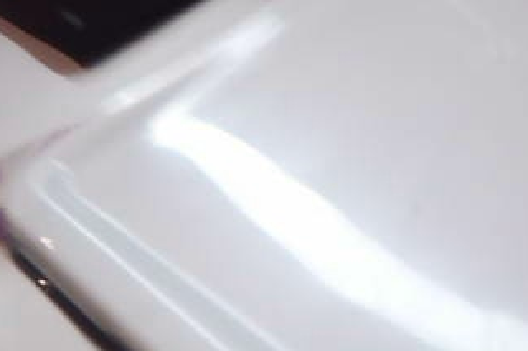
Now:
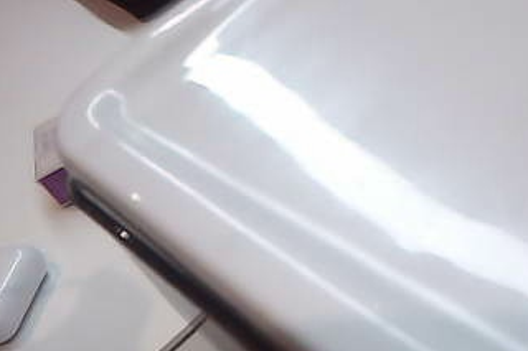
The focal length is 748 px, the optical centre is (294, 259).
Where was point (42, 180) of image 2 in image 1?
out of view
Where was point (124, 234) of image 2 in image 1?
moved
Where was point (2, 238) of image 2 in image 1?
out of view
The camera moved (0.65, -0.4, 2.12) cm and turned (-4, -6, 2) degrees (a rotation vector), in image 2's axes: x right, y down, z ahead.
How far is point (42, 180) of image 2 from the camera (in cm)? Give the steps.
In image 1: out of view, so can't triangulate
Estimated depth ≈ 40.8 cm
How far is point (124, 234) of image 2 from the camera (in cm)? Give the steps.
In image 1: it moved, so can't triangulate
Estimated depth ≈ 11.5 cm
